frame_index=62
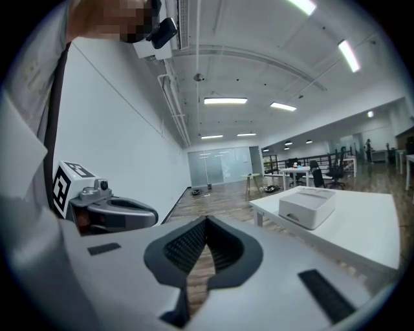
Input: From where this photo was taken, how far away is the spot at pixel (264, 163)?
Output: That's 536 cm.
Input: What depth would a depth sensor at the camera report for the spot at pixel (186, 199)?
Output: Its depth is about 354 cm.
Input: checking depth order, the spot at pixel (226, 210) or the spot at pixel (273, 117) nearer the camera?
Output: The spot at pixel (226, 210) is nearer the lens.
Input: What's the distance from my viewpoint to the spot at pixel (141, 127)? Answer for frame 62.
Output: It's about 148 cm away.
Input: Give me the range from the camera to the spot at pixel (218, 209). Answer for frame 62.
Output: Roughly 229 cm.
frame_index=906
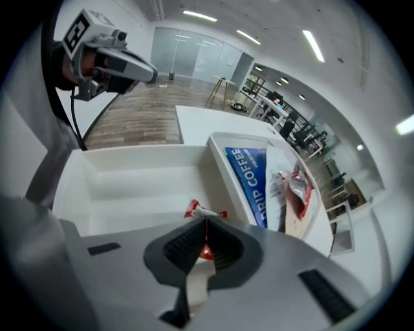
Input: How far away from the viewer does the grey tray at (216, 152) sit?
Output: It's roughly 11 cm from the lens.
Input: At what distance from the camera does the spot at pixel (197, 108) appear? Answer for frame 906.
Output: Its depth is about 35 cm.
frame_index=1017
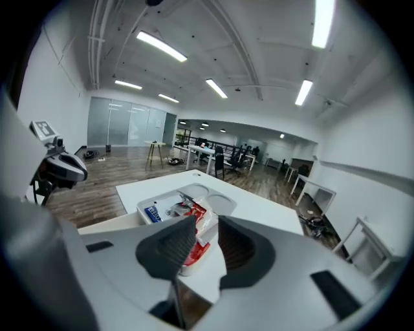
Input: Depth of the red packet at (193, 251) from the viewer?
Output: I'd say 14 cm.
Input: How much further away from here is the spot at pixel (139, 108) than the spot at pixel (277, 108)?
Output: Depth difference is 84 cm.
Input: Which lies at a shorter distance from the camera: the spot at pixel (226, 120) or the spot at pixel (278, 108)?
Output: It's the spot at pixel (278, 108).
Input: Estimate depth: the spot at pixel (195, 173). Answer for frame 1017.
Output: 74 cm.
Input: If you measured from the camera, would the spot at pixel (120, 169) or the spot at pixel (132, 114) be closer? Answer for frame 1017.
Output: the spot at pixel (120, 169)
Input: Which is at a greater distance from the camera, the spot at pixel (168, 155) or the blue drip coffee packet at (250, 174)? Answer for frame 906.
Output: It would be the spot at pixel (168, 155).
